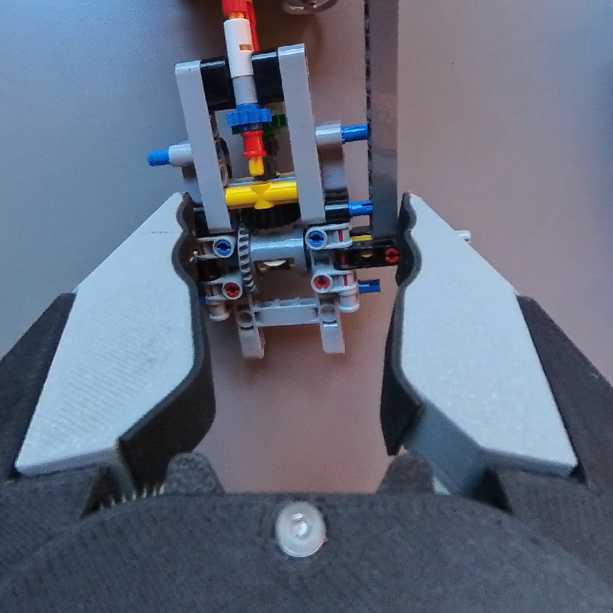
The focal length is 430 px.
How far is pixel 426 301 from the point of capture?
0.299ft

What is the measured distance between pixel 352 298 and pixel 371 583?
10.4 cm

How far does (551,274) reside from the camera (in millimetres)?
207

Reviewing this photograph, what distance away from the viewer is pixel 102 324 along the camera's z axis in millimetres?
84

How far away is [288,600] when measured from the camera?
0.050 metres

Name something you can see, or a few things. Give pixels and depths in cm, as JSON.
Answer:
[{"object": "beam", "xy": [384, 37], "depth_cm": 10.5}, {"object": "grey gear module", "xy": [263, 223], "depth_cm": 14.1}]

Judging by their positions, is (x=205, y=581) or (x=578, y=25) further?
(x=578, y=25)

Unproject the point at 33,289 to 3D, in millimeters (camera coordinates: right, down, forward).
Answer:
(-108, -9, 166)

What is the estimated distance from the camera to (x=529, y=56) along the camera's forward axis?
17.7 centimetres

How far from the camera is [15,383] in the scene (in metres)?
0.073

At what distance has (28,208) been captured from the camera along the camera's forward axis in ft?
0.516

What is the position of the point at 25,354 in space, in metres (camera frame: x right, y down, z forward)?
(-0.051, 0.007, 0.078)

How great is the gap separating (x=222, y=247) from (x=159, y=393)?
0.079 metres

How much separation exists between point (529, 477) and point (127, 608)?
52mm

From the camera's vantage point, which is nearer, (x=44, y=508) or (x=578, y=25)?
(x=44, y=508)

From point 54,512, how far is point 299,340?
0.448 feet

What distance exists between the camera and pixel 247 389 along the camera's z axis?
194 mm
